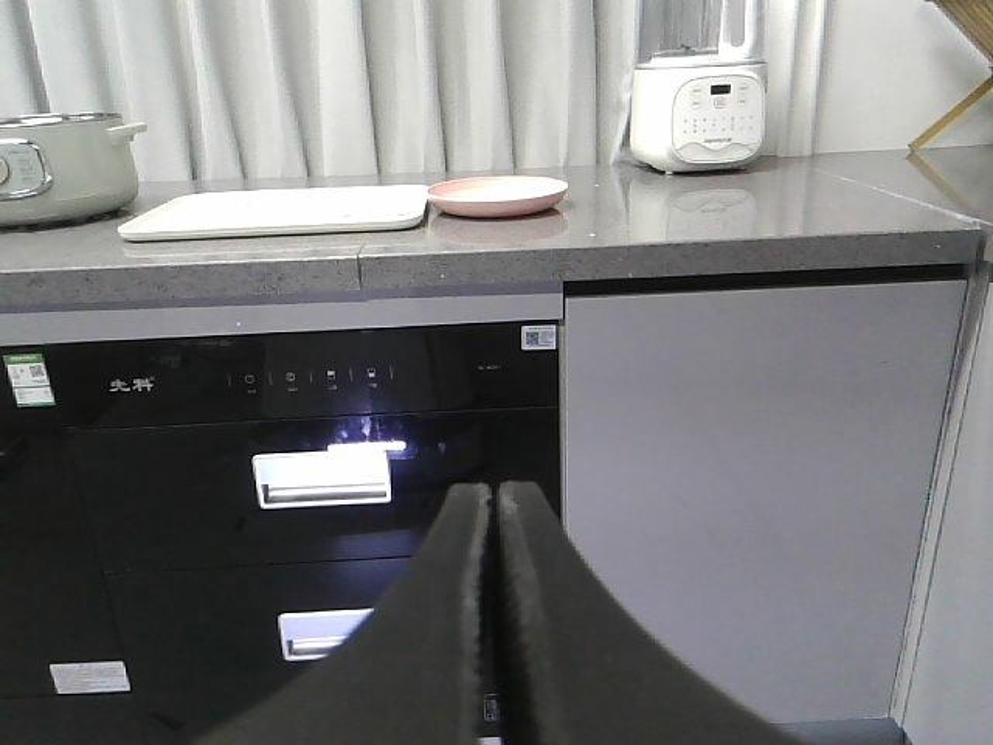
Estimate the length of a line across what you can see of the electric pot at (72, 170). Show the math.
Real span ≈ 13.4 cm
Endpoints: (71, 116), (74, 218)
Span in pixels = √((74 − 71)² + (218 − 116)²) = 102 px
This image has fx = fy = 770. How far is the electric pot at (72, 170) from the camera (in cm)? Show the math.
Depth = focal length × real span / span in pixels = 770 × 13.4 / 102 = 101.2 cm
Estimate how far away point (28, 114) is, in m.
1.40
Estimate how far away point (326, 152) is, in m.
1.43
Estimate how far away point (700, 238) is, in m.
0.85
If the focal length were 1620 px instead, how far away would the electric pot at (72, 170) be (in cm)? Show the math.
Depth = focal length × real span / span in pixels = 1620 × 13.4 / 102 = 212.8 cm
